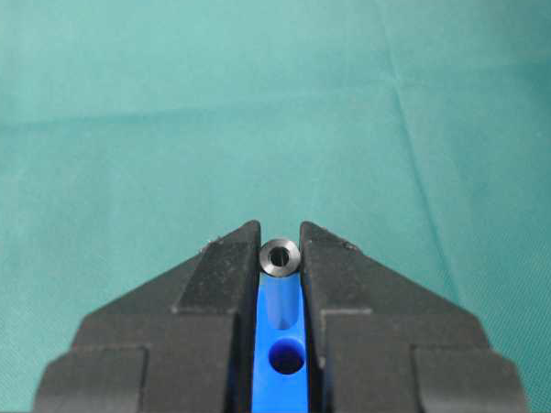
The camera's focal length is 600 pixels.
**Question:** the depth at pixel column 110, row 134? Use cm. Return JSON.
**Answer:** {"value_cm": 32.6}

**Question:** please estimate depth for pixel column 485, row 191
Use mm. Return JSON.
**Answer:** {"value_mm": 304}

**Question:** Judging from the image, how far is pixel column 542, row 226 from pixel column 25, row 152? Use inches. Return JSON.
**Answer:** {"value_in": 10.6}

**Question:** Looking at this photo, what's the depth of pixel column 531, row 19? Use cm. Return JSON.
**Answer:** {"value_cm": 36.6}

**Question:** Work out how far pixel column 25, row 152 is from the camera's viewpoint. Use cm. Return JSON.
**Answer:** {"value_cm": 32.0}

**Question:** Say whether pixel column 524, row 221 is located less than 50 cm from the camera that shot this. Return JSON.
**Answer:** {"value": true}

